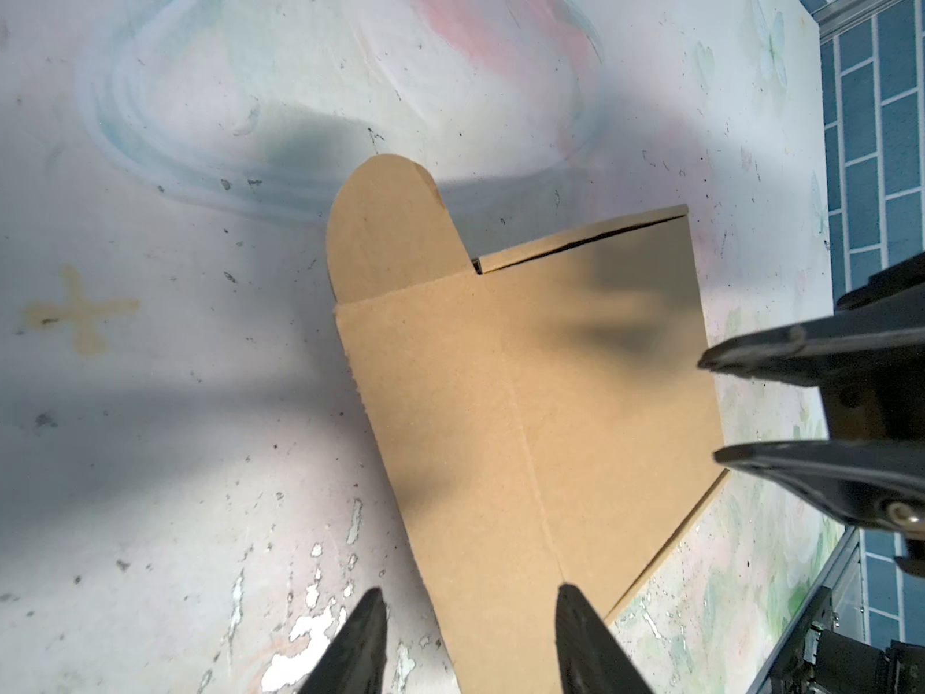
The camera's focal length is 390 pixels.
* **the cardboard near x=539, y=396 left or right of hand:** right
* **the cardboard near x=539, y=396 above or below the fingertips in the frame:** above
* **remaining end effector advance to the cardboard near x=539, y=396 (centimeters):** 6.8
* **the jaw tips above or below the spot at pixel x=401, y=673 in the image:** above
